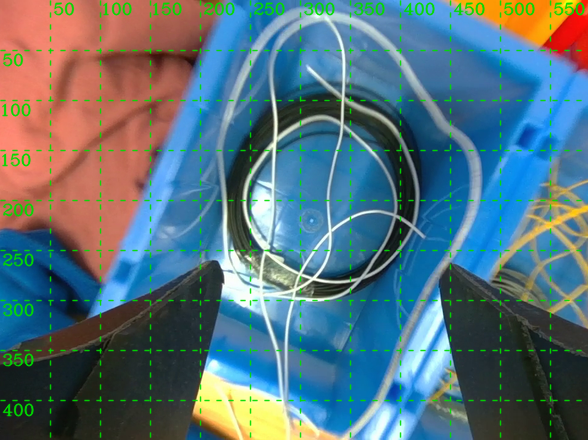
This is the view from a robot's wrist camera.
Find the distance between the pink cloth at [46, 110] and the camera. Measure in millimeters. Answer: 251 mm.
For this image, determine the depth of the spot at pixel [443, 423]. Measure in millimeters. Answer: 281 mm.
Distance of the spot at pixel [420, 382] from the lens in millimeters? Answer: 185 mm.
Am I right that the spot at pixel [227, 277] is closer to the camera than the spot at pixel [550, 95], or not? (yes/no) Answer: No.
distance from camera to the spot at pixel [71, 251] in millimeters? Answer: 273 mm.
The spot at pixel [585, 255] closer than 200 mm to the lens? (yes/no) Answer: No.
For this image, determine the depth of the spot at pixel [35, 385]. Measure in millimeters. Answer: 60 mm.
